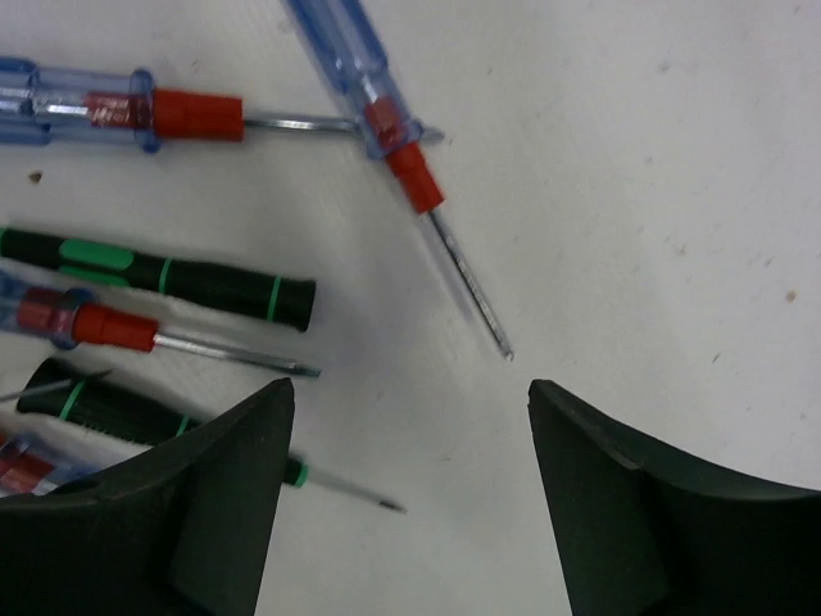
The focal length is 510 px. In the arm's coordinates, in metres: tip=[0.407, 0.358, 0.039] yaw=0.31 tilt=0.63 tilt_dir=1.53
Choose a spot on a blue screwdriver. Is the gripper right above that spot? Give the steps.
Blue screwdriver: pixel (373, 104)
Spot straight below the gripper: (379, 340)
Error right in the image ≈ -0.004 m
Error up in the image ≈ 0.084 m
Image right, in the arm's axes = (cos(yaw), sin(yaw)) = (cos(0.31), sin(0.31)) = (0.952, 0.305)
Image up, in the arm's axes = (-sin(yaw), cos(yaw)) = (-0.305, 0.952)
Move = error right × image right + error up × image up = -0.004 × (0.952, 0.305) + 0.084 × (-0.305, 0.952) = (-0.029, 0.079) m
New position = tip + move = (0.407, 0.358) + (-0.029, 0.079) = (0.378, 0.437) m
Distance to move = √((-0.029)² + 0.079²) = 0.084 m
Lined up (within 0.02 m)? 0.084 ≥ 0.02, so no
